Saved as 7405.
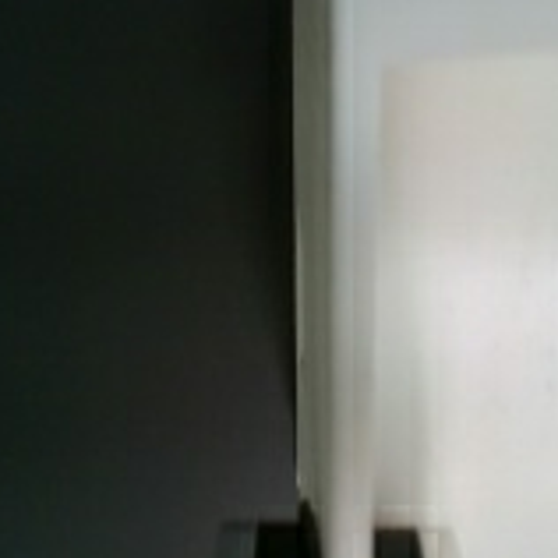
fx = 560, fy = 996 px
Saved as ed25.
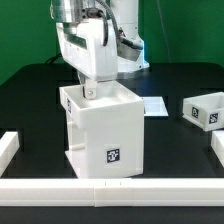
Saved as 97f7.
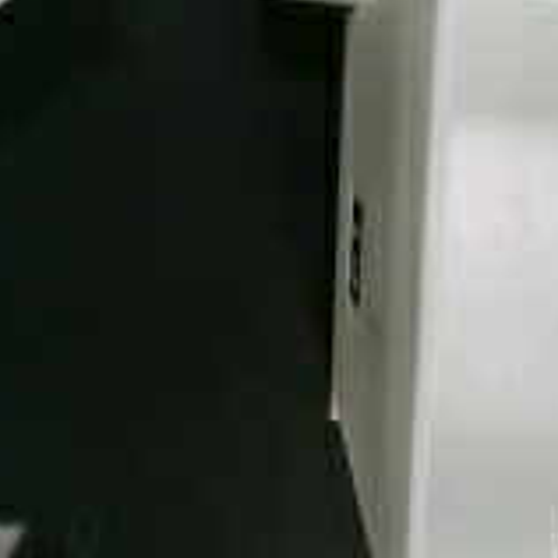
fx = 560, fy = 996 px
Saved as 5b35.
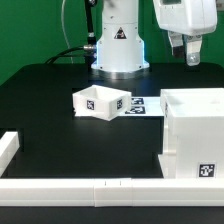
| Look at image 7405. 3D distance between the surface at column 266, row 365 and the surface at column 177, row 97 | 2 inches |
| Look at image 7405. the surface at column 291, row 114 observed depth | 6 inches |
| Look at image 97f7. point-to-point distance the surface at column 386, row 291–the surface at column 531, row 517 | 2 inches |
